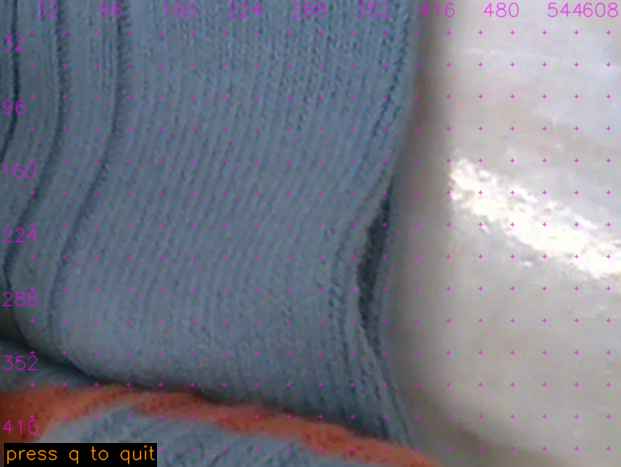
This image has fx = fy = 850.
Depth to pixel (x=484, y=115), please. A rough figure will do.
11 cm
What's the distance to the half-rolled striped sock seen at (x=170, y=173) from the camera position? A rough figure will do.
11 cm
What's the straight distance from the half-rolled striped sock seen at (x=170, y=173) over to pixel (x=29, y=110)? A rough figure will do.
3 cm
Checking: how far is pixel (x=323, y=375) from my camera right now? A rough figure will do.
10 cm
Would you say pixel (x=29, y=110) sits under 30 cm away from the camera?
Yes
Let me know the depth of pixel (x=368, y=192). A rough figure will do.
11 cm
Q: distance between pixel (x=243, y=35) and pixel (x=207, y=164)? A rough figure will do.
2 cm
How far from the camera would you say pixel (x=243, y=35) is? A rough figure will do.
11 cm
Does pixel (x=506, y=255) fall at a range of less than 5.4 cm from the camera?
No
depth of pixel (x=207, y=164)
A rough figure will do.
11 cm
